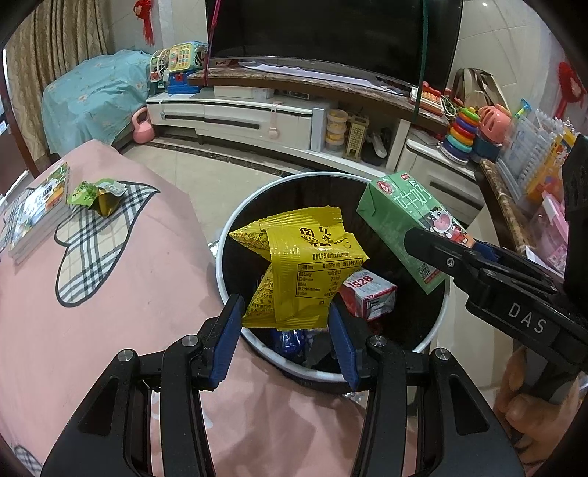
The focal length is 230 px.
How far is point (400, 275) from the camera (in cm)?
23.2
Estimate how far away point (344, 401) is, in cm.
14.0
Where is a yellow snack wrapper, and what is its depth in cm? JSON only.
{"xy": [311, 252], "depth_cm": 9.5}
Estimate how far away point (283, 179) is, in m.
0.23
